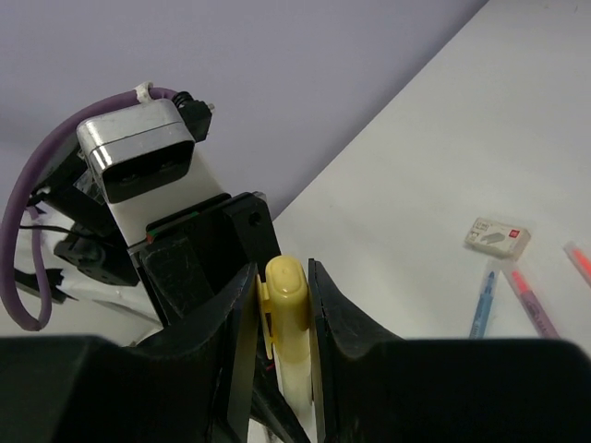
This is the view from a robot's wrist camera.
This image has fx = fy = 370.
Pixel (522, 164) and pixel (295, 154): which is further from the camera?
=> pixel (295, 154)
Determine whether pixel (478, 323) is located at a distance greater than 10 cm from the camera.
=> yes
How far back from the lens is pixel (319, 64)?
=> approximately 61.2 cm
